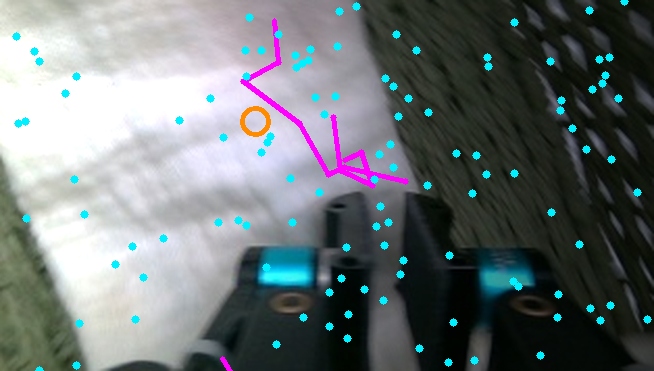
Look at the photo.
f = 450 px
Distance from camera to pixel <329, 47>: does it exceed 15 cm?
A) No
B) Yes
A) No
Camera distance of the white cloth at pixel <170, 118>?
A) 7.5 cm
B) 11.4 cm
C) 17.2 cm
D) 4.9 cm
B) 11.4 cm
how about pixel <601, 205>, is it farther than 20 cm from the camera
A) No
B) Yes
A) No
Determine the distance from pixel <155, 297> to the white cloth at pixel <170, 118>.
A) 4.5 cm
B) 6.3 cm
A) 4.5 cm
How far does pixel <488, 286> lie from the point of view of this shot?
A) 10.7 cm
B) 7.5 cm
B) 7.5 cm
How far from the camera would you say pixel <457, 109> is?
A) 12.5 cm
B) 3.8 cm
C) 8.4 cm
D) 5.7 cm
A) 12.5 cm
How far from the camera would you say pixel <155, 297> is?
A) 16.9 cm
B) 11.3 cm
B) 11.3 cm
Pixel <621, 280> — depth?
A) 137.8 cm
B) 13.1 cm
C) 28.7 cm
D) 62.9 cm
B) 13.1 cm
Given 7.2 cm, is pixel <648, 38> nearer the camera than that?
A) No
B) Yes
A) No
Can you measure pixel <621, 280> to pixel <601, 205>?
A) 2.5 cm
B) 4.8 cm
A) 2.5 cm
